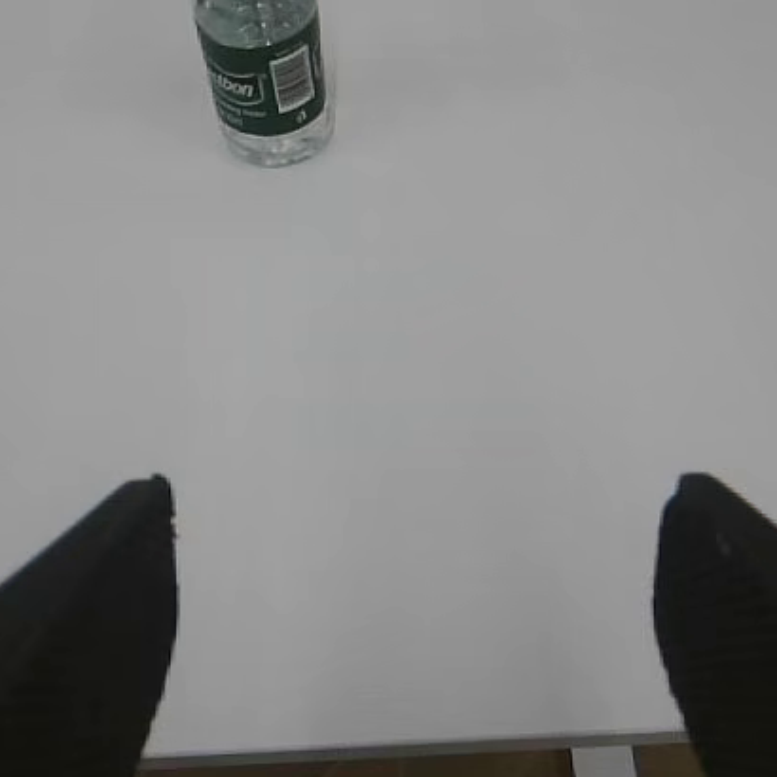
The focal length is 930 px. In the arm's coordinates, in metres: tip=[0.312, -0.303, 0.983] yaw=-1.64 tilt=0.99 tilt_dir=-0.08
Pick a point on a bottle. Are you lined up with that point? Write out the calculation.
Bottle: at (258, 36)
Spot straight below the gripper: (388, 749)
Gap right in the image ≈ -0.060 m
Gap up in the image ≈ 0.287 m
Image right, in the arm's axes = (cos(yaw), sin(yaw)) = (cos(-1.64), sin(-1.64)) = (-0.069, -0.998)
Image up, in the arm's axes = (-sin(yaw), cos(yaw)) = (0.998, -0.069)
Move = gap right * image right + gap up * image up = -0.060 * (-0.069, -0.998) + 0.287 * (0.998, -0.069) = (0.291, 0.040) m
New position = tip + move = (0.312, -0.303) + (0.291, 0.040) = (0.603, -0.263) m
Length of the move = sqrt(0.291^2 + 0.040^2) = 0.294 m
Lined up (within 0.02 m)? 0.294 >= 0.02, so no
